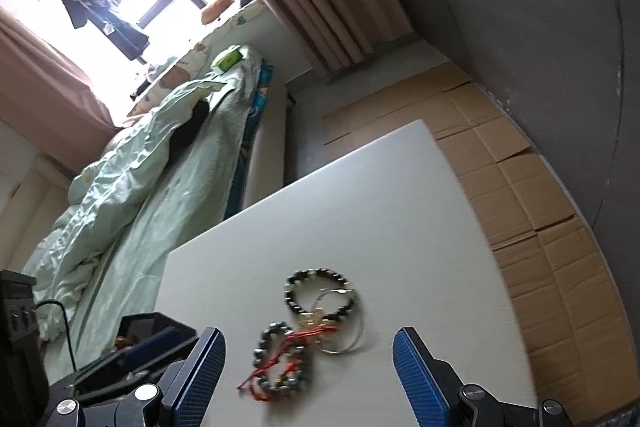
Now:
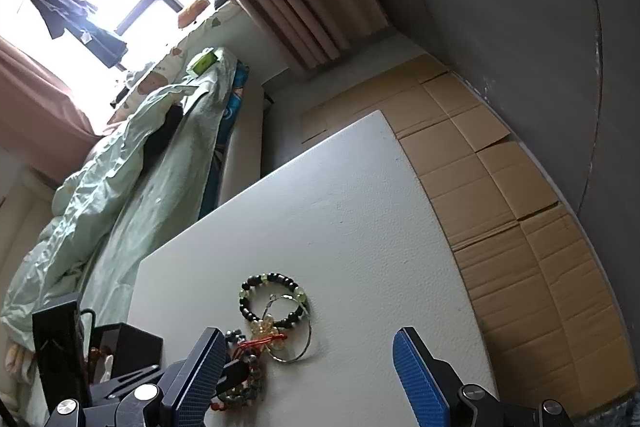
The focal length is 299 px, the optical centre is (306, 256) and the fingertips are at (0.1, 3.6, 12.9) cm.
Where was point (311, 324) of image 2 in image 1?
[361, 317]
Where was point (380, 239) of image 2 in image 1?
[427, 240]
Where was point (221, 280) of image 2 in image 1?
[259, 274]
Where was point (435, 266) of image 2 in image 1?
[478, 267]
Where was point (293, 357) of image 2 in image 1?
[342, 348]
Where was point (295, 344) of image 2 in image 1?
[344, 337]
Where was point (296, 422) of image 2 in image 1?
[340, 412]
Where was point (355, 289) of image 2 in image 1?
[404, 286]
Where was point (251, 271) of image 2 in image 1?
[295, 267]
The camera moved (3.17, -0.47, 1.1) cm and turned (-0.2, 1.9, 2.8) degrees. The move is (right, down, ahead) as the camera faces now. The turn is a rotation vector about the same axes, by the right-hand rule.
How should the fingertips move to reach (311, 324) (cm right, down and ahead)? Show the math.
Same point in image 1: (361, 317)
Lens distortion: small
With the camera's turn undone = (361, 317) rotated by (0.2, -1.9, -2.8) degrees = (354, 313)
Disparity in x = 354 - 311 = 43 px
Pixels from centre = 354 - 306 = 48 px
Depth = (focal length × move right - pixels from centre × move ahead) / disparity = (299 × 3.17 - 48 × 1.1) / 43 = (947.83 - 52.8) / 43 = 895.03 / 43 = 20.8 cm
Right of the camera = (x - centre x) × depth / focal length = (311 - 306) × 20.8 / 299 = 0.3 cm
Down from the camera = (y - centre y) × depth / focal length = (324 - 256) × 20.8 / 299 = 4.7 cm
Offset = (right, down, depth) - fingertips = (0.3, 4.7, 20.8) - (0.1, 3.6, 12.9) = (0.2, 1.1, 7.9) cm
If I closed now, would that point be between the fingertips? no
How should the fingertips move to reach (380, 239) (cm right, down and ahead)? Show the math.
Same point in image 1: (427, 240)
Lens distortion: too large to triangulate
Depth by eye ≈ 20.6 cm
Right of the camera = (x - centre x) × depth / focal length = (380 - 306) × 20.6 / 299 = 5.1 cm
Down from the camera = (y - centre y) × depth / focal length = (239 - 256) × 20.6 / 299 = -1.2 cm
Offset = (right, down, depth) - fingertips = (5.1, -1.2, 20.6) - (0.1, 3.6, 12.9) = (5.0, -4.8, 7.7) cm
If I closed now, would that point be between the fingertips? no
